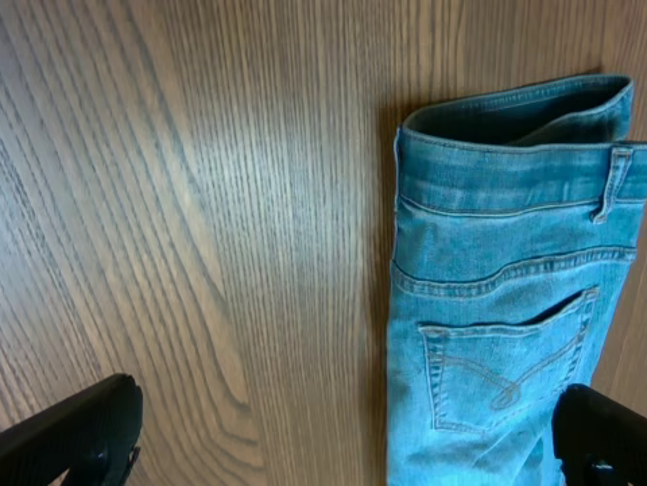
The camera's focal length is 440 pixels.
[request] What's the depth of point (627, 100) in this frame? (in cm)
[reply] 29.3
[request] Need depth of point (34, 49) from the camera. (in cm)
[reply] 20.1
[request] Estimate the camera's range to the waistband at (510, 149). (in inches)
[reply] 9.9
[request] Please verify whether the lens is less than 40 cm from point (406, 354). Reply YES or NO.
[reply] YES
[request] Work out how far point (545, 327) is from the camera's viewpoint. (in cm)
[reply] 31.6
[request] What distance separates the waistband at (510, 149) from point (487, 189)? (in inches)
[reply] 1.1
